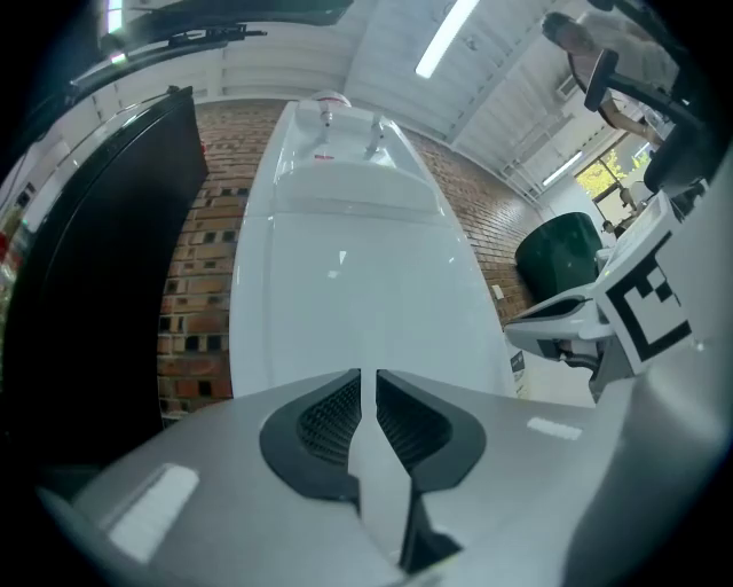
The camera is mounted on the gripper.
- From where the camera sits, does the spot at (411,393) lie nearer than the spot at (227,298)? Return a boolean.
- true
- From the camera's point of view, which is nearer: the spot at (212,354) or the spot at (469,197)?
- Looking at the spot at (212,354) and the spot at (469,197), what sits nearer the lens is the spot at (212,354).
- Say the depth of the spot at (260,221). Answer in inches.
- The spot at (260,221) lies at roughly 6.0 inches from the camera.
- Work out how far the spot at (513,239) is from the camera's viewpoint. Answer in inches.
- Measured from the camera, the spot at (513,239) is 55.2 inches away.
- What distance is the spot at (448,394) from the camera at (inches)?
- From the viewpoint of this photo, the spot at (448,394) is 2.9 inches away.
